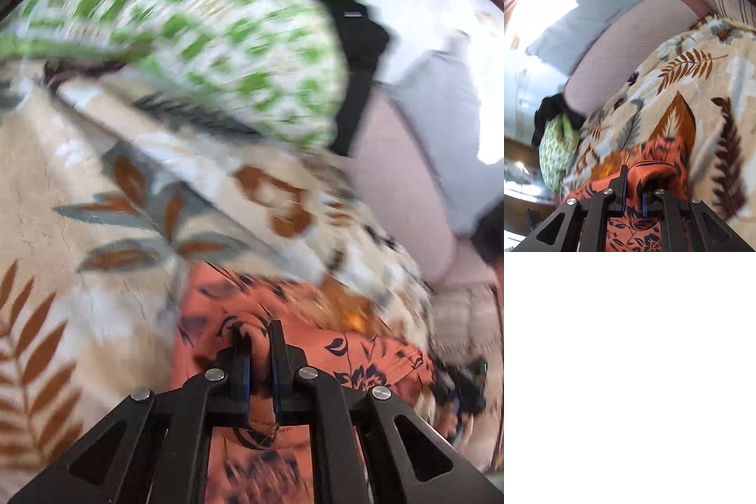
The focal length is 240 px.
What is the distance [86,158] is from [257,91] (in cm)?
19.2

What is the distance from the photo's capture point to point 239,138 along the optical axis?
320 mm

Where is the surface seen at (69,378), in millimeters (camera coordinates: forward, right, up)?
(111, -128, -85)

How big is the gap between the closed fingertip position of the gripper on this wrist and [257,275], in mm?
130

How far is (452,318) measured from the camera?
0.666 metres

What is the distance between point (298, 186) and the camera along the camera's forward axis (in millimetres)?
377

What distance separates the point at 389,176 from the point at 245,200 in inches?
15.38

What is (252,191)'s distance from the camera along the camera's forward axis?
0.283m

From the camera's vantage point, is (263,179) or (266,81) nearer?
(266,81)

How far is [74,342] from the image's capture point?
124 mm

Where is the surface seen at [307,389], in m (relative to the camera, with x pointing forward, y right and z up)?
(0.068, 0.018, -0.045)

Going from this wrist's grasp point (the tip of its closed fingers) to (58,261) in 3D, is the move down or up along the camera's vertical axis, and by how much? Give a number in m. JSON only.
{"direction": "up", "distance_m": 0.038}

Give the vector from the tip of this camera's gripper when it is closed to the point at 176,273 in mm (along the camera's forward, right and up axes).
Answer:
(73, -68, 24)

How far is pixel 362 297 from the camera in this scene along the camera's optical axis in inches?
15.52

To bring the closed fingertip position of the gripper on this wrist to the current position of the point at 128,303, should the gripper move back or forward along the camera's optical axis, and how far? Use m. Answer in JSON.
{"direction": "forward", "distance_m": 0.034}

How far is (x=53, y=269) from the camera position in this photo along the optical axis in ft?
0.428

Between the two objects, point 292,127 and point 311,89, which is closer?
point 311,89

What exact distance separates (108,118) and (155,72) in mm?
79

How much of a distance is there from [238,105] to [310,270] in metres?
0.231

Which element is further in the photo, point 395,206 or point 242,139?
point 395,206

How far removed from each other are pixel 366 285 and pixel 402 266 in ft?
0.924

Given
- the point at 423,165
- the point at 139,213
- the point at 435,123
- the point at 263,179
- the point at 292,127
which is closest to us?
the point at 139,213

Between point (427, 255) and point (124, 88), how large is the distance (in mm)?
841

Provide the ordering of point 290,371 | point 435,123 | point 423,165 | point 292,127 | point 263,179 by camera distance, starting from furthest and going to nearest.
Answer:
1. point 423,165
2. point 435,123
3. point 263,179
4. point 292,127
5. point 290,371

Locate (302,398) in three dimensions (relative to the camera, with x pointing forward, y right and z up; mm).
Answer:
(67, 17, -48)

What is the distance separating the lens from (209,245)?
235 millimetres

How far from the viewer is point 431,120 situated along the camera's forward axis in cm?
41.5
